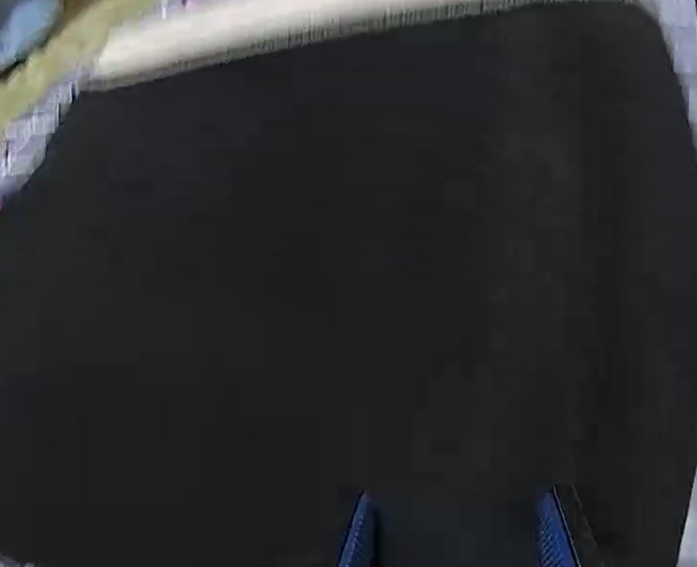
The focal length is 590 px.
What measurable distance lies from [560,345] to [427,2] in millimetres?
153

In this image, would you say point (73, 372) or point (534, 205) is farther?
point (73, 372)

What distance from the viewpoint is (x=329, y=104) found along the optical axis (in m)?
0.20

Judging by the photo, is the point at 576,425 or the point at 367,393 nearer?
the point at 576,425

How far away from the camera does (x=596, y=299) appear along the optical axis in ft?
0.40

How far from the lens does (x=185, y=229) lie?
19.7cm

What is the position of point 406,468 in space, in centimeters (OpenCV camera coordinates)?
(1.2, 4.0, 12.2)

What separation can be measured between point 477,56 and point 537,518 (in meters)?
0.15

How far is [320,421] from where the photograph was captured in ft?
0.45

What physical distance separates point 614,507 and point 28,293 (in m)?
0.22

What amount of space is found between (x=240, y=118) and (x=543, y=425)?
16.7 centimetres

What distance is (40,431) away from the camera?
17.8 cm

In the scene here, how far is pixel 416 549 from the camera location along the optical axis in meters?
0.11

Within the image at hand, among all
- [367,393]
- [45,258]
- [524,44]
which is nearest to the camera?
[367,393]

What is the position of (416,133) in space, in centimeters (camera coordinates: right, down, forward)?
(2.0, -4.7, 18.0)

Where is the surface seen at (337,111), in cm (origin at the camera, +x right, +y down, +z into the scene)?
(-0.5, -6.0, 20.1)

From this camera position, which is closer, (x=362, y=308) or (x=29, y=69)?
(x=362, y=308)

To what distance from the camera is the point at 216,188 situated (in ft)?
0.67

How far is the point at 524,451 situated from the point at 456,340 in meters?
0.03

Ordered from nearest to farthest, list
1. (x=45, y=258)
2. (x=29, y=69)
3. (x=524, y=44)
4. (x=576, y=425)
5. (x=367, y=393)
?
1. (x=576, y=425)
2. (x=367, y=393)
3. (x=524, y=44)
4. (x=45, y=258)
5. (x=29, y=69)

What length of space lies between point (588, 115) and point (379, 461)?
11.2 centimetres

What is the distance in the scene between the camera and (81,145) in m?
0.28

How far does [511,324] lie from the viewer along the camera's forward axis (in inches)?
4.99
